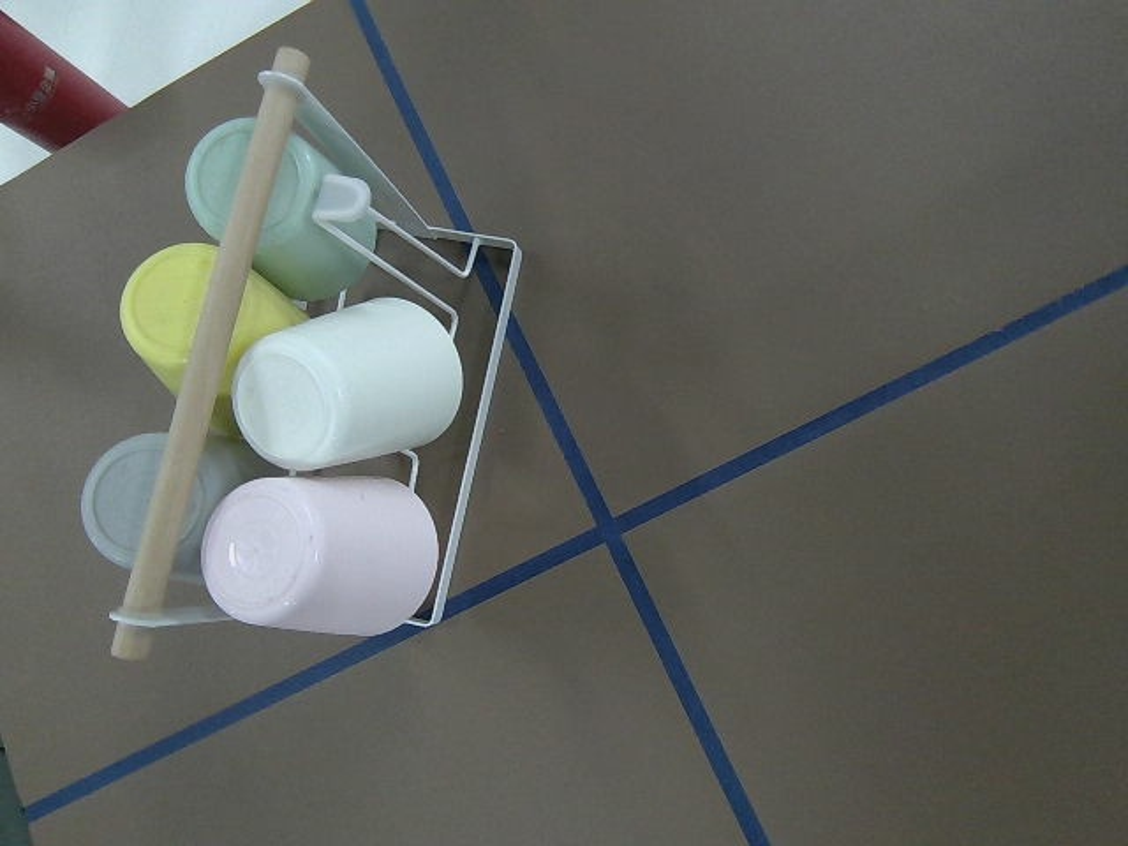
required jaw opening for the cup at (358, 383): 62 millimetres
